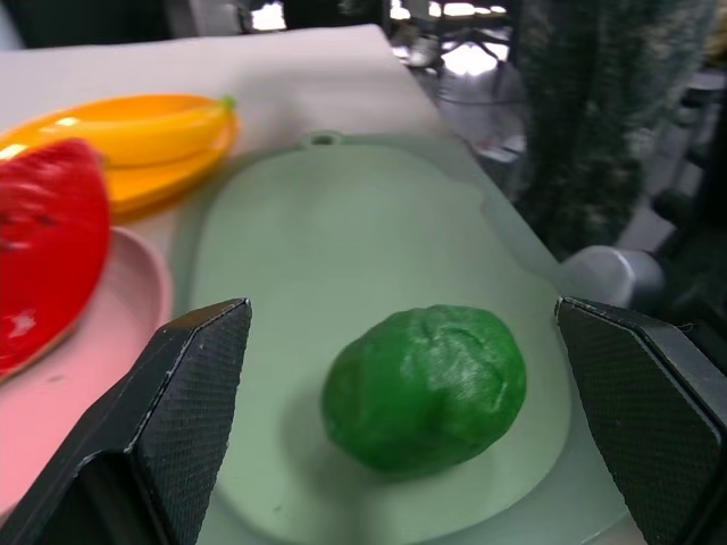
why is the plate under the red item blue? it's not blue, it's pink
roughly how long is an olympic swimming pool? 50 metres
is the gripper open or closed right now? it's open
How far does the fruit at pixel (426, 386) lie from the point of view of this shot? About 5.0 inches from the camera.
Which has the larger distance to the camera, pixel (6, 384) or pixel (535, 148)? My answer is pixel (535, 148).
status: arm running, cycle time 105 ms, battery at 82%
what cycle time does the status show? the cycle time is 105 ms.
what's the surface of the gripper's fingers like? black with a fine ridged texture
